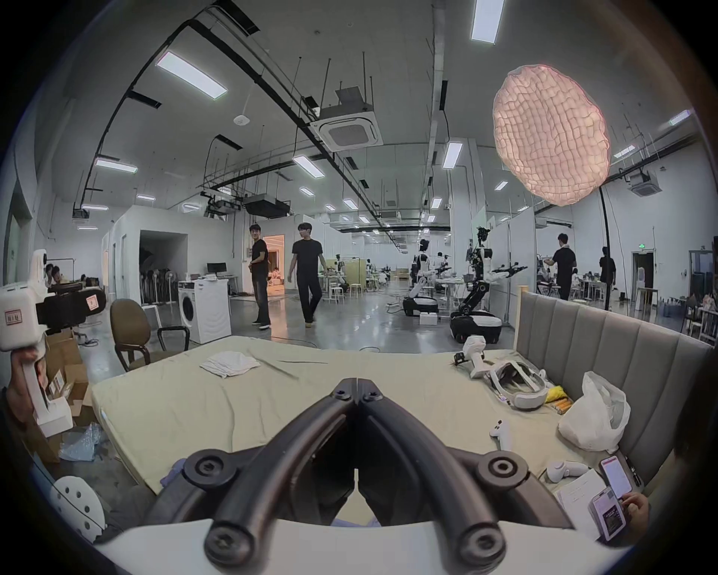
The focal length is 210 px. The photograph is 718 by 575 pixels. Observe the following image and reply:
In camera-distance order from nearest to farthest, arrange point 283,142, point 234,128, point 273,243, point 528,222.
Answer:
point 528,222 → point 234,128 → point 283,142 → point 273,243

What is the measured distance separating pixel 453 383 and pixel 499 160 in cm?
808.4

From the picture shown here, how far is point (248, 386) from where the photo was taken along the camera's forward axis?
75.0 cm

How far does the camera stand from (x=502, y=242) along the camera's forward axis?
318.5cm

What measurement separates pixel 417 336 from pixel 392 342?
0.475 m

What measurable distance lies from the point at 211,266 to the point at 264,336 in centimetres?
533.5

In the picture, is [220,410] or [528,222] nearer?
[220,410]

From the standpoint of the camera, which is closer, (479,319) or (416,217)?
(479,319)

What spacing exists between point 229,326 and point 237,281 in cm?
539.4

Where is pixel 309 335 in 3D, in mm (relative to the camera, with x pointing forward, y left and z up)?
(3059, 743, -706)

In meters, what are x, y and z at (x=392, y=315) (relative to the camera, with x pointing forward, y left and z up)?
(4.409, -0.706, -0.580)

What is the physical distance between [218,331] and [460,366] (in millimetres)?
2950

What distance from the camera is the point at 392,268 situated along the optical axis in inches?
309.10

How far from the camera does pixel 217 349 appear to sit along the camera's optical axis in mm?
1117

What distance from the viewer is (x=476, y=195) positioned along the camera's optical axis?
17.614ft

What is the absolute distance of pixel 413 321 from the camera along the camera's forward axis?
3.813 meters

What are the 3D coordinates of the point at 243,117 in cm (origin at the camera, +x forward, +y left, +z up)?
(217.3, 173.1, 254.0)

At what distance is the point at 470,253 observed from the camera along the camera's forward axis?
263.4 centimetres

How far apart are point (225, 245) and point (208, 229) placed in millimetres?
917

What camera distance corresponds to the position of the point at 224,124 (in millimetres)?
3949

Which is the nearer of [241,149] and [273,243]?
[241,149]

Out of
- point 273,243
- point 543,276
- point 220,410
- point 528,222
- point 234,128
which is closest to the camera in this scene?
point 220,410

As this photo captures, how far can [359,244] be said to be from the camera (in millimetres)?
7823
